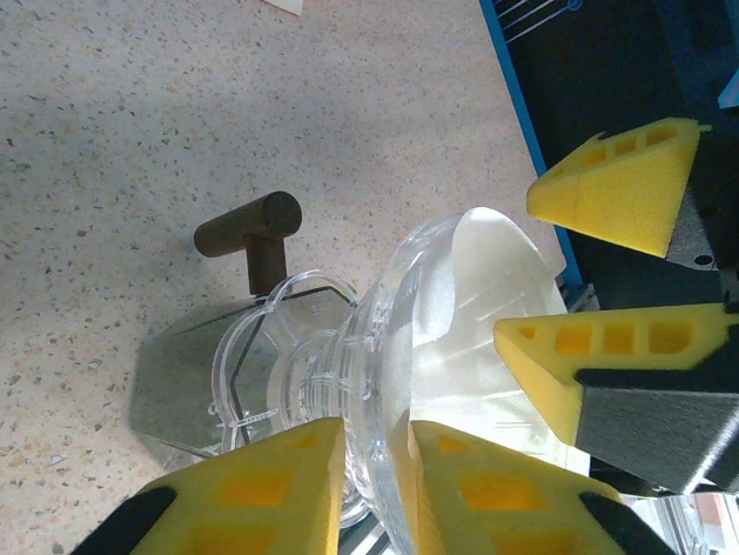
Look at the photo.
Is it the spot at pixel 277,97 or the brown handle at 254,229 that's closer to the camera? Tell me briefly.
Answer: The nearer one is the brown handle at 254,229.
Camera-to-spot at pixel 662,347 range? Measure in m. Tell me briefly.
Answer: I'd estimate 0.113 metres.
What's the depth to the white paper coffee filter at 488,300? Measure in m. Tell me briefly.
Answer: I'd estimate 0.165 metres.
The spot at pixel 228,182: less than 0.45 metres from camera? Return a boolean.
Answer: true
Could you estimate how far the spot at pixel 689,251 is from the camera? Measure in m. Tell me briefly.
Answer: 0.185 metres, roughly.
How far back from the lens is the spot at pixel 365,192? Measure in m. Tell me briefly.
Answer: Roughly 0.366 metres from the viewpoint.
How far is the spot at pixel 611,460 from me, looking through this camera? Measure in m. Tell me briefly.
Answer: That's 0.132 metres.
